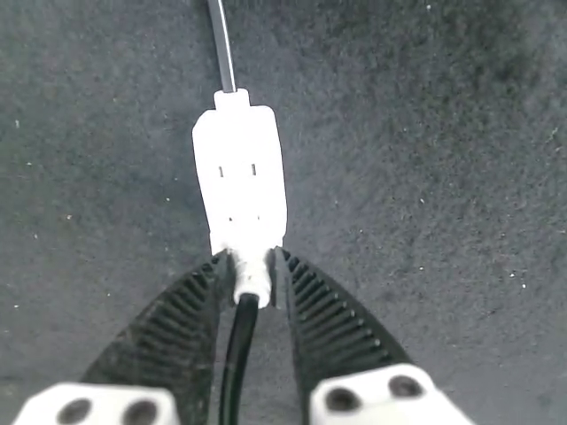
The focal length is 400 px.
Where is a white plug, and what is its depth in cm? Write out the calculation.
Location: (236, 148)
Endpoints: (230, 93), (254, 293)
Size in the image = sqrt((254 - 230)**2 + (293 - 93)**2) = 201 px
True size ~ 7.0 cm
Depth = focal length * true size / size in the image = 400 * 7.0 / 201 = 13.9 cm
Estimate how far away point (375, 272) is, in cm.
18.9
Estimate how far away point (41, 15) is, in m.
0.131
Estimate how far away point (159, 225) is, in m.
0.172
